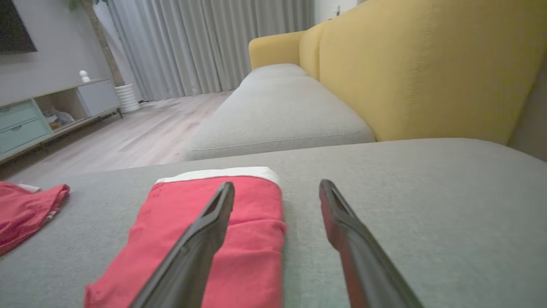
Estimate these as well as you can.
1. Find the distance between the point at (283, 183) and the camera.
30.5 centimetres, roughly.
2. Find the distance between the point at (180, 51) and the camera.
326.2 centimetres, roughly.
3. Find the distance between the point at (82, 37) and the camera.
249.3 centimetres, roughly.
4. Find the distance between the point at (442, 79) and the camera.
43.7 centimetres, roughly.
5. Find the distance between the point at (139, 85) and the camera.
348.4 centimetres, roughly.
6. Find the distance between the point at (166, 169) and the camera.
41.0 centimetres, roughly.
